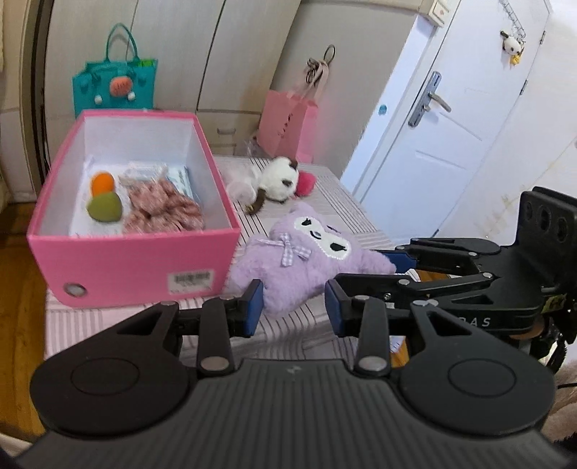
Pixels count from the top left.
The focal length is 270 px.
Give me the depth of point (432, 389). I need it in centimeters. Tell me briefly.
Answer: 4.5 centimeters.
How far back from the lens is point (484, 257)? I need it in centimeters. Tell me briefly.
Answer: Roughly 17.9 centimeters from the viewpoint.
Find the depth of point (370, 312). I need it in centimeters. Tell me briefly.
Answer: It's about 9.5 centimeters away.
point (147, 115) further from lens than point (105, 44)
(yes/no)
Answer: No.
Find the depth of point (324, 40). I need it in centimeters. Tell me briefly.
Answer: It's about 90.2 centimeters away.
